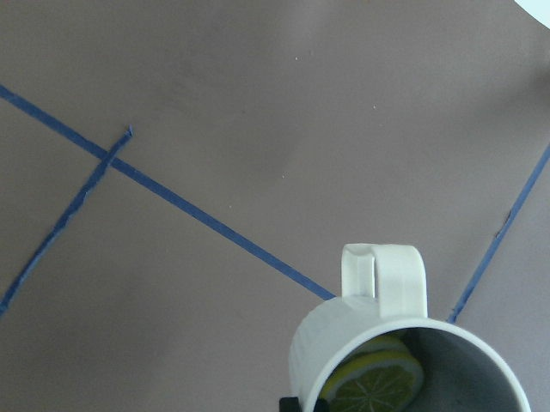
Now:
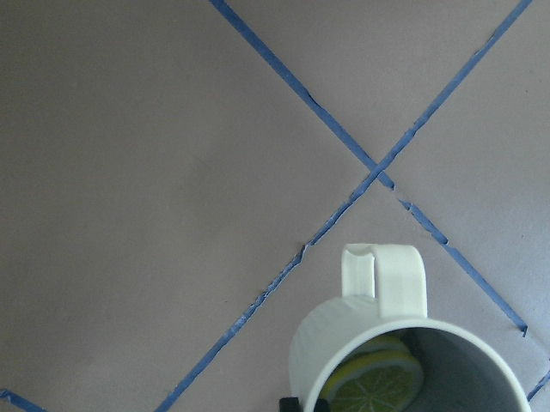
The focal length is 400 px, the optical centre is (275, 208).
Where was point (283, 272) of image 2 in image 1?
out of view
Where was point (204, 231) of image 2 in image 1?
out of view
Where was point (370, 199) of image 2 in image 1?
hidden
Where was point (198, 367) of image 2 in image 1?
out of view
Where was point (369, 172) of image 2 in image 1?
hidden
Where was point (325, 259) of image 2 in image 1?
out of view
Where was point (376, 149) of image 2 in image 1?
hidden
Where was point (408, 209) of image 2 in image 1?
hidden
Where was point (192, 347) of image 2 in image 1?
out of view
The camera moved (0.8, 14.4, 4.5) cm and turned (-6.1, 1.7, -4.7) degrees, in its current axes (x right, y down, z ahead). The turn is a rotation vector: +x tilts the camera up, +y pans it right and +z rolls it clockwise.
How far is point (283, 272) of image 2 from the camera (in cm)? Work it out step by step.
Match in image 1: out of view, so can't triangulate
Depth by eye ≈ 41.4 cm
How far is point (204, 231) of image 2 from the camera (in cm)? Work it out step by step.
Match in image 1: out of view, so can't triangulate
Depth by eye ≈ 38.6 cm
